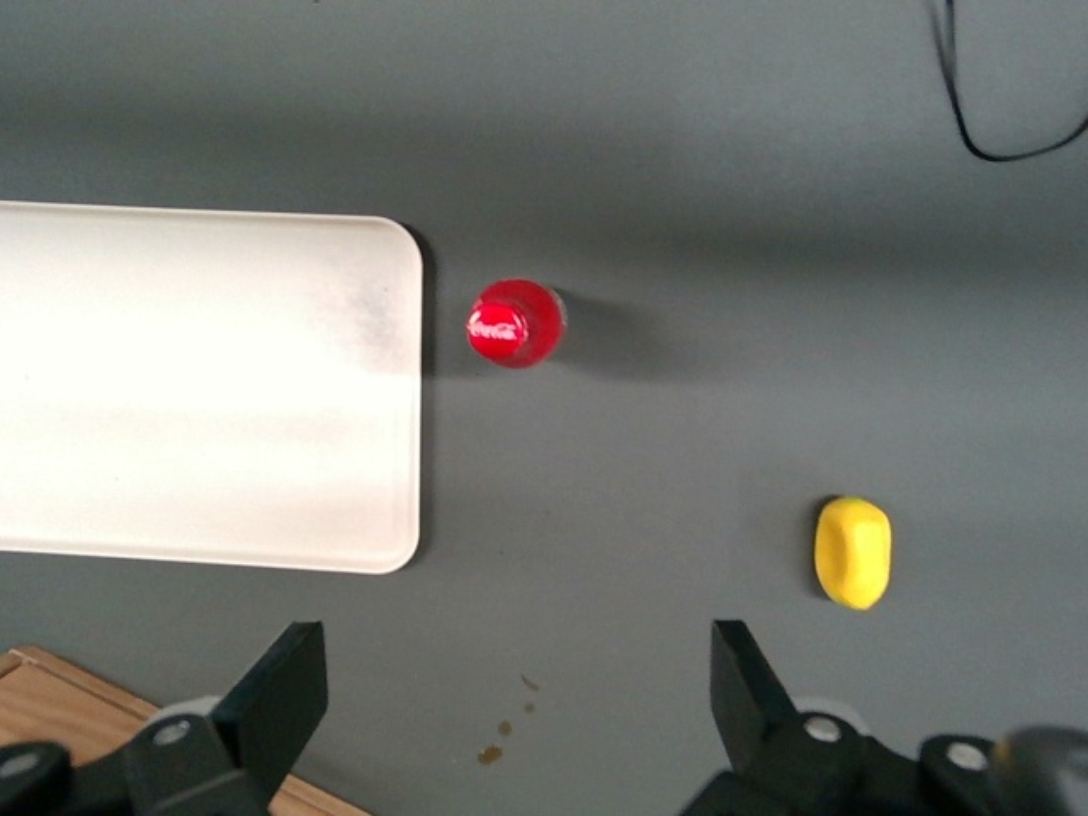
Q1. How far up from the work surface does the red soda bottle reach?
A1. 18.3 cm

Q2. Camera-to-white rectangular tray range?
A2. 49.3 cm

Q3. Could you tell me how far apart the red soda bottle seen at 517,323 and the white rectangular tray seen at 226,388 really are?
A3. 30.1 cm

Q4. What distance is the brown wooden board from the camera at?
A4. 50.8 cm

